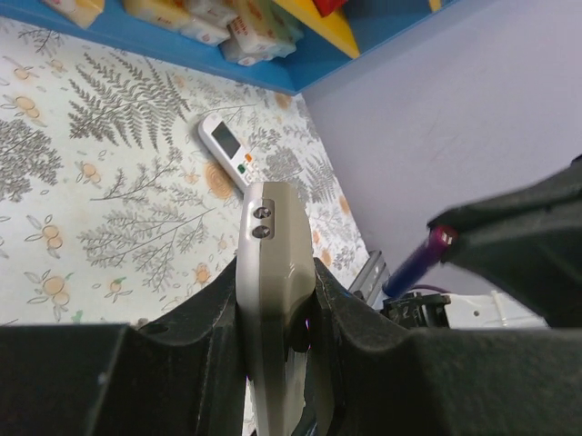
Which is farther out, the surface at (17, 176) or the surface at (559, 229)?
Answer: The surface at (17, 176).
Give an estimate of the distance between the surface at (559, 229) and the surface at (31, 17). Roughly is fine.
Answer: 36 centimetres.
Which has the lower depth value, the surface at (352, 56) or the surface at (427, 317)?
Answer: The surface at (427, 317).
